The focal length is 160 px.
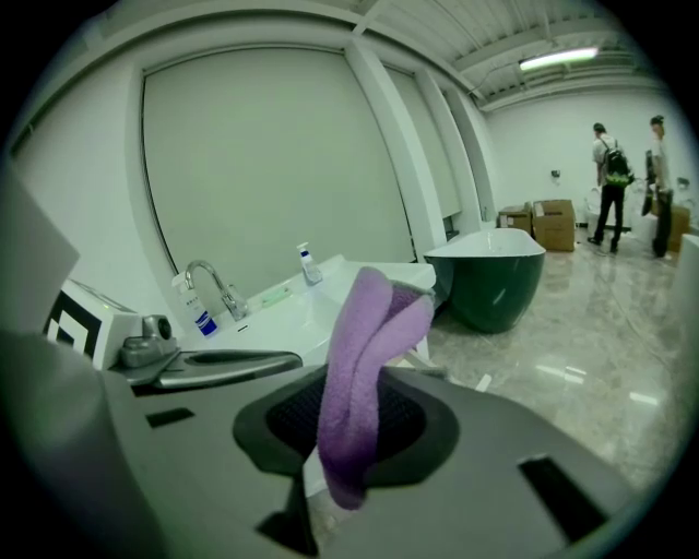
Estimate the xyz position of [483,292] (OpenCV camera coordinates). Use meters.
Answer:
(0.697, 0.057, 0.738)

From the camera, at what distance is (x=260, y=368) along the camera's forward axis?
96 millimetres

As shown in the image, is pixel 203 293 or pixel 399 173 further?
pixel 399 173

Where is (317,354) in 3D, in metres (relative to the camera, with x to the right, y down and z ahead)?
(-0.056, 0.119, 0.252)

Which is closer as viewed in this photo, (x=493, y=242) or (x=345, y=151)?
(x=345, y=151)

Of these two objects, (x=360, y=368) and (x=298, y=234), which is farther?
(x=298, y=234)

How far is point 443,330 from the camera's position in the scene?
3.730 feet

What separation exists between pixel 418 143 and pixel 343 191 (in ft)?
2.504

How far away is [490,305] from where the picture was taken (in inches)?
29.88

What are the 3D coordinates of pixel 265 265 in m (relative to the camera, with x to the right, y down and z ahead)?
(-0.444, -0.080, 0.798)

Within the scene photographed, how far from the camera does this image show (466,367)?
31.43 inches

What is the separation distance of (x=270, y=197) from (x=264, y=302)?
1.843 ft

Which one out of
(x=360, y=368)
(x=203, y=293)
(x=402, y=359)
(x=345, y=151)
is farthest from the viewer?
(x=345, y=151)

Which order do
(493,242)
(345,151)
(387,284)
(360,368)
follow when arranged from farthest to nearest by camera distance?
1. (493,242)
2. (345,151)
3. (387,284)
4. (360,368)

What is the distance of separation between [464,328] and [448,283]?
0.469 m

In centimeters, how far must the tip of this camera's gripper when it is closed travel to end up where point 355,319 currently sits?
3.0

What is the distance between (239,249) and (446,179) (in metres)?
1.992

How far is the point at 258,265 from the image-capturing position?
0.778 m

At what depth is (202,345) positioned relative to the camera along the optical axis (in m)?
0.438

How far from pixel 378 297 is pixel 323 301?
1.440 feet

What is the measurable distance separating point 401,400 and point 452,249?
134.3cm

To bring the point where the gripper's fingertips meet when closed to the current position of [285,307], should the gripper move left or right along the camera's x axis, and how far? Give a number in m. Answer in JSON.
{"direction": "left", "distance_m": 0.234}

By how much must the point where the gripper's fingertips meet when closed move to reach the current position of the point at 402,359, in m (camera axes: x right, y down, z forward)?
(0.165, 0.192, 0.368)

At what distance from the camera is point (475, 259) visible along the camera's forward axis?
0.596 m

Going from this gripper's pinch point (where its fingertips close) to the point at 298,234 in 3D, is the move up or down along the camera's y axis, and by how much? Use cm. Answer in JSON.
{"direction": "up", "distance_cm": 31.1}

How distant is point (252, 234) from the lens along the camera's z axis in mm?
740

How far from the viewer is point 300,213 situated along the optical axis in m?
0.849
